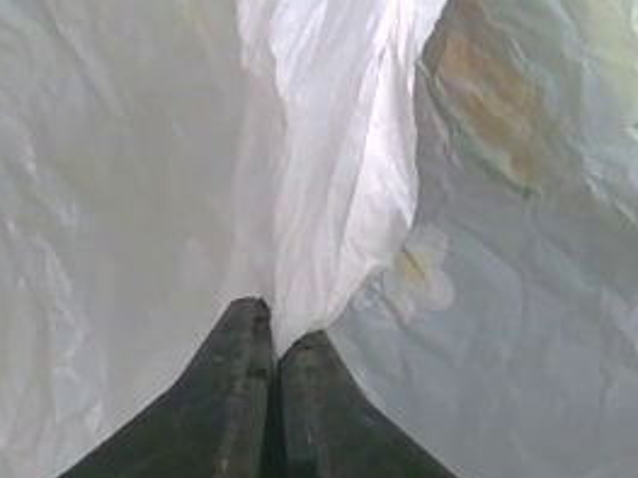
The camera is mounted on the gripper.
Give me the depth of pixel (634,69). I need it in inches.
11.8
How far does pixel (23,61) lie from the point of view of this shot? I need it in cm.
26.9
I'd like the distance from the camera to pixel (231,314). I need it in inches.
5.5
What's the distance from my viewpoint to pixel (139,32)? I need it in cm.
25.3
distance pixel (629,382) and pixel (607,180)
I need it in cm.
6.3
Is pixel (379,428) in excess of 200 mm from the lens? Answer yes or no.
No.
